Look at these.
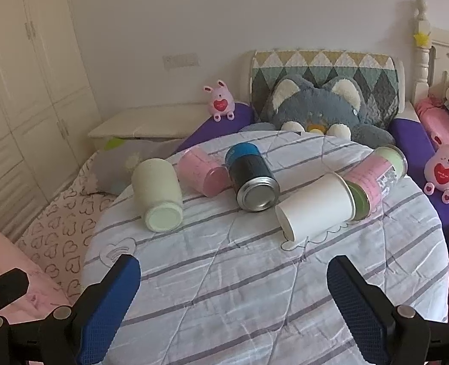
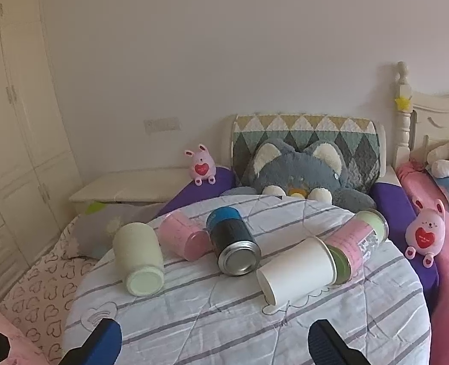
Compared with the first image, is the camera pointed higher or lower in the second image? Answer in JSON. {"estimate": "higher"}
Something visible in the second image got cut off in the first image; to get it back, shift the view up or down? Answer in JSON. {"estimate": "up"}
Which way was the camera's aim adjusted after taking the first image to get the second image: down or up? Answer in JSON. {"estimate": "up"}
